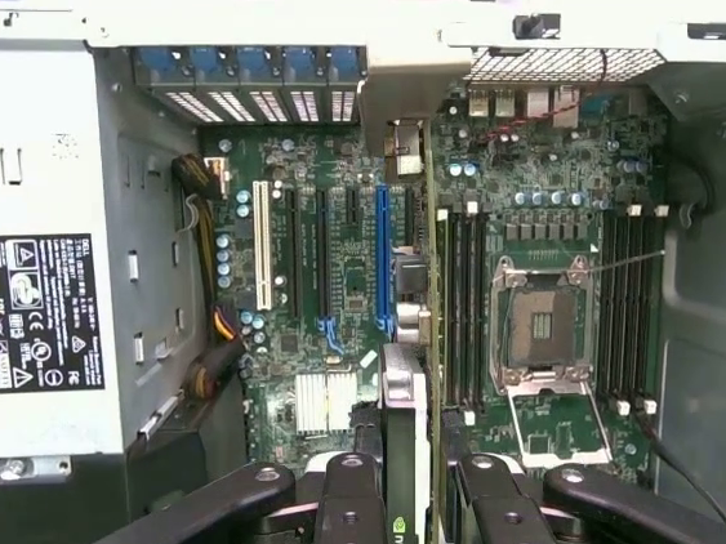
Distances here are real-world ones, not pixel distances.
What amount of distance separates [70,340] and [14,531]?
0.086 meters

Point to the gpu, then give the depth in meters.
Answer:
(404,400), 0.132 meters

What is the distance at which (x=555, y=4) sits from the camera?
19.8 centimetres

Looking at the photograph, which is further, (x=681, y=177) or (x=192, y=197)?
(x=681, y=177)

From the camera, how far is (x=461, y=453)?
118 mm

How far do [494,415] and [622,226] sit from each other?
16.6cm

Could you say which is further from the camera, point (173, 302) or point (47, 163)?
point (173, 302)

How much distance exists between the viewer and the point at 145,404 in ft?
0.791

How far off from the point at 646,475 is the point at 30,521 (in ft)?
1.311

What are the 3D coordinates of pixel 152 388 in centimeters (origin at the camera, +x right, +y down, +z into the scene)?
(-10.3, 5.7, 25.1)

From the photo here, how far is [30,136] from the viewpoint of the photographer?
0.198 meters

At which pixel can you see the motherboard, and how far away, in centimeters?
(341, 253), 35.4 centimeters

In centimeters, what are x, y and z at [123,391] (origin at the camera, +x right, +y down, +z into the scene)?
(-10.2, 5.1, 21.8)

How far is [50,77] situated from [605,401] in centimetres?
38.2

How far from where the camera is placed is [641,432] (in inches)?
15.03

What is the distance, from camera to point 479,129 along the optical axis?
1.140 ft

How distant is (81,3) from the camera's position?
190mm

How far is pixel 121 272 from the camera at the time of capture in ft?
0.720

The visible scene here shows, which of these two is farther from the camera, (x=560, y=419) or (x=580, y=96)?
(x=560, y=419)
